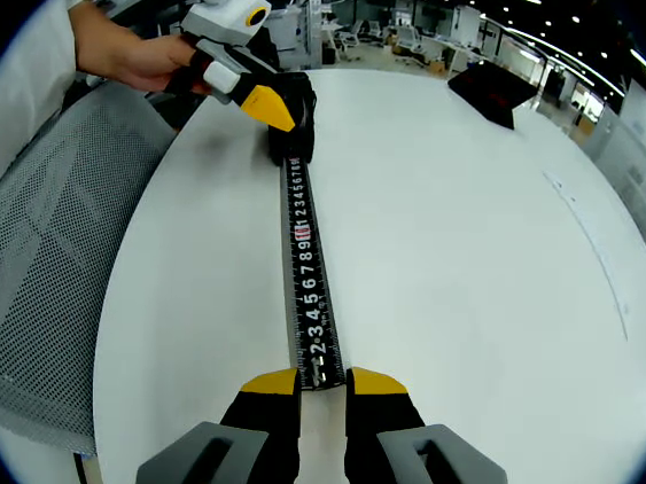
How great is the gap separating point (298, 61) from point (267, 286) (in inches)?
45.30

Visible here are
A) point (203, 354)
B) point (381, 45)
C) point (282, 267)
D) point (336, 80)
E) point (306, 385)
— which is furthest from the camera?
point (381, 45)

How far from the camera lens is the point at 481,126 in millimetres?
321

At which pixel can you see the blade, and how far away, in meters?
(304, 259), 0.156 meters

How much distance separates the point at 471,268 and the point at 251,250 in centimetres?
16.8

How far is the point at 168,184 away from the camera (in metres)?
0.236

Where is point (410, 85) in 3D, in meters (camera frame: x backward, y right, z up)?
(-0.432, 0.192, 0.348)

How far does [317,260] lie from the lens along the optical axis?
0.510 ft

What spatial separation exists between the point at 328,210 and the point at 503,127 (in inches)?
16.45

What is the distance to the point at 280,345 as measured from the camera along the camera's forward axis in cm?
13.5

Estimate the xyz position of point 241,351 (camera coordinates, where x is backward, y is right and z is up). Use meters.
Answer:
(-0.133, -0.050, -0.067)

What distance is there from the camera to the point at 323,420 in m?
0.108

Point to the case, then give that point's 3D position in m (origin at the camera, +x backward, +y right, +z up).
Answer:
(295, 112), at (-0.205, -0.026, 0.122)

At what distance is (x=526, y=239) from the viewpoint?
176 millimetres

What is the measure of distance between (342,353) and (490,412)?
0.113 meters

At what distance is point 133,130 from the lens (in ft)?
0.793

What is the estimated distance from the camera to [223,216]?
0.196 metres

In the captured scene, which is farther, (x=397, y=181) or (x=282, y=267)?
(x=397, y=181)

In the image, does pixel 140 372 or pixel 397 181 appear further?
pixel 397 181

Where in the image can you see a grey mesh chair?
[36, 288]
